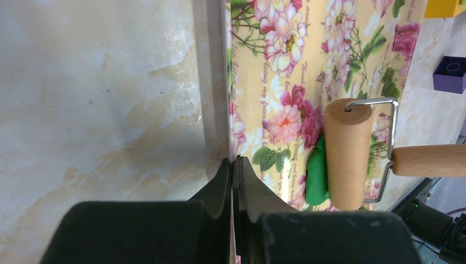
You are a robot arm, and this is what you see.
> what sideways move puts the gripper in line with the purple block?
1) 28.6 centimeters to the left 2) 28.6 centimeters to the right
2
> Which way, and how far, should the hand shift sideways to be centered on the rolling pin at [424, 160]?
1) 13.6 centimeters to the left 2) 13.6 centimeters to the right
2
